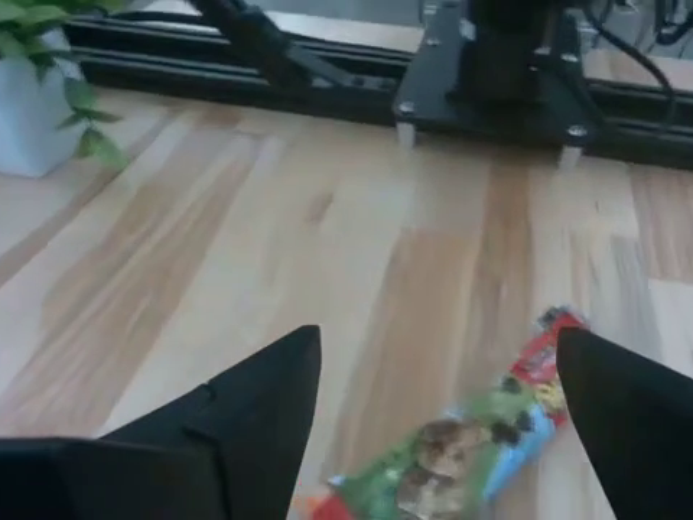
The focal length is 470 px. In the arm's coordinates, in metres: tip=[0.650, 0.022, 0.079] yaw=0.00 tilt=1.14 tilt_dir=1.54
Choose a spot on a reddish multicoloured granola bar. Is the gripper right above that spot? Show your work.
Reddish multicoloured granola bar: at (459, 448)
Going straight down, the gripper lands at: (416, 452)
Offset right in the picture ≈ 0.015 m
Offset up in the picture ≈ 0.002 m
Picture right, in the arm's axes = (cos(yaw), sin(yaw)) = (cos(0.00), sin(0.00)) = (1.000, 0.000)
Picture up, in the arm's axes = (-sin(yaw), cos(yaw)) = (0.000, 1.000)
Move = offset right * picture right + offset up * picture up = 0.015 * (1.000, 0.000) + 0.002 * (0.000, 1.000) = (0.015, 0.002) m
Target = tip + move = (0.650, 0.022) + (0.015, 0.002) = (0.665, 0.024) m
Distance to move = sqrt(0.015^2 + 0.002^2) = 0.015 m
Lined up (within 0.02 m)? 0.015 < 0.02, so yes
